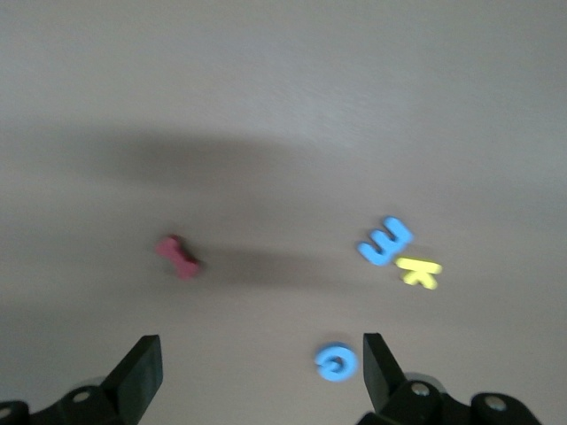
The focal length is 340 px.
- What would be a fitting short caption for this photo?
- Colorful toy letters below a gripper
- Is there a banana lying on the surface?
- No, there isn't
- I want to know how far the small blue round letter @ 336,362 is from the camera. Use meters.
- It's 0.266 metres away.
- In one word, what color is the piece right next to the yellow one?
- Blue
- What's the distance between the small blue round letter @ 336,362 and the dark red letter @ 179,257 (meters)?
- Looks like 0.145 metres.
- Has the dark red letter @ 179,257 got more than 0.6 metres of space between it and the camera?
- No.
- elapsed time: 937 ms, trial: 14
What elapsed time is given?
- 937 ms
